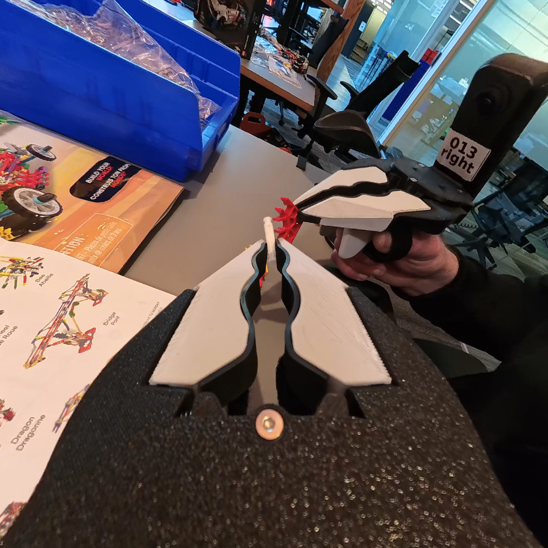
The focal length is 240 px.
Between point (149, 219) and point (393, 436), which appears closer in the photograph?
point (393, 436)

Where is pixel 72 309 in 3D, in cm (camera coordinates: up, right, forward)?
(-2.1, -12.2, 14.9)

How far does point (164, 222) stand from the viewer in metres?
0.245

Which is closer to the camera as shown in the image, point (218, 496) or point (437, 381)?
point (218, 496)

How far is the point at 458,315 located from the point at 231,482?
339 mm

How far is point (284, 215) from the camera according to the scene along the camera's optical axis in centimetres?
15.5

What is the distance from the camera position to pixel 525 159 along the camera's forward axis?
2656 millimetres

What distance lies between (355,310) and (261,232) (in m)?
0.225

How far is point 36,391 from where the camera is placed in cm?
12.3

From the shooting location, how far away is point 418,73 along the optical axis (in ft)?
11.928

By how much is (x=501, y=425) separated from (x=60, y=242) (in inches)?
15.03

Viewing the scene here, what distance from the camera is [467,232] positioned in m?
2.824

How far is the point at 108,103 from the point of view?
0.224 metres

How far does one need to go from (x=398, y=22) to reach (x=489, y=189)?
11.809 feet

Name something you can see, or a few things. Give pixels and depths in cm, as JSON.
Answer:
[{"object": "grey tabletop", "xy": [229, 194], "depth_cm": 31.4}, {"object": "blue bin", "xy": [94, 87], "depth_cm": 21.5}, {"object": "open instruction sheet", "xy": [62, 324], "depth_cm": 14.3}, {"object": "colourful toy-set bag", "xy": [78, 204], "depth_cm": 20.7}, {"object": "thin white rod", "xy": [269, 238], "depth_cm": 13.7}]

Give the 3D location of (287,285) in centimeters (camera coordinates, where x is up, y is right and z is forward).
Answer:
(-0.5, 0.6, 10.4)

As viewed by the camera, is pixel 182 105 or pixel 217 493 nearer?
pixel 217 493

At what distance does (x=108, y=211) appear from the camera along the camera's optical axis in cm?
20.7
